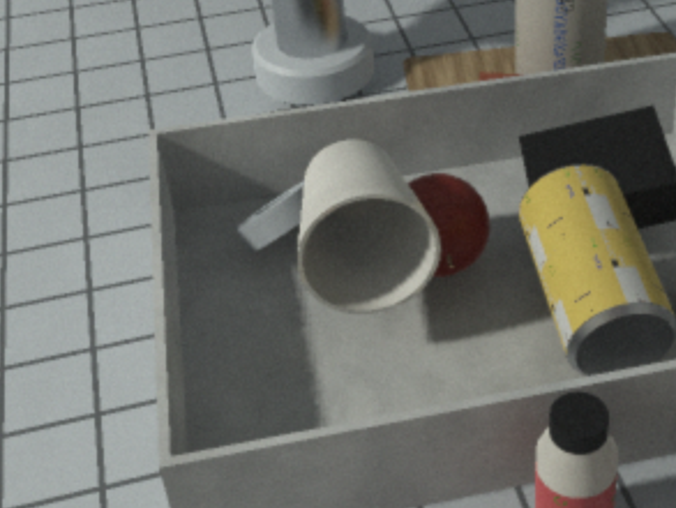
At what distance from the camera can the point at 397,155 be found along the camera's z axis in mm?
897

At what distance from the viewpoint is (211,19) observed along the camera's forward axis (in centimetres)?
111.3

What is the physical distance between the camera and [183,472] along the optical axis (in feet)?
2.10

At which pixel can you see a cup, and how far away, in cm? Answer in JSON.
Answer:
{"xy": [365, 234], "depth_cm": 79.4}

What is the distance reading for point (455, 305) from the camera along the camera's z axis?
0.80 m

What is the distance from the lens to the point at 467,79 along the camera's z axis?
100.6 centimetres

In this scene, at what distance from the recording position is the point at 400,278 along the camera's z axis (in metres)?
0.76

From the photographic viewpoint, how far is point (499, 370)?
756mm

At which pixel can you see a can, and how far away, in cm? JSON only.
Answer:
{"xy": [596, 271], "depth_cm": 67.3}
